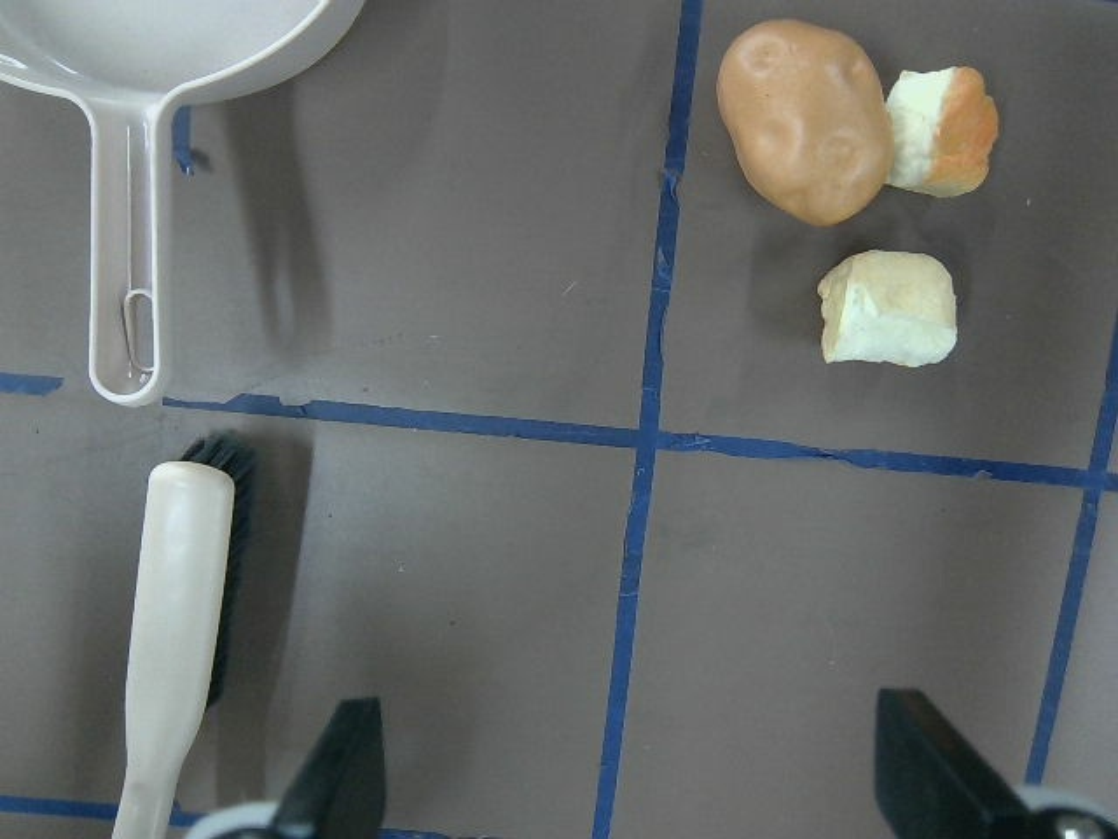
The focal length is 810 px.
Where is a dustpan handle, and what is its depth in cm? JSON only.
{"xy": [130, 179], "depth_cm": 33.9}
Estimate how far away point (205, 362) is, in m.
0.41
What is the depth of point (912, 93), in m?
0.37
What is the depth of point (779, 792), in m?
0.45
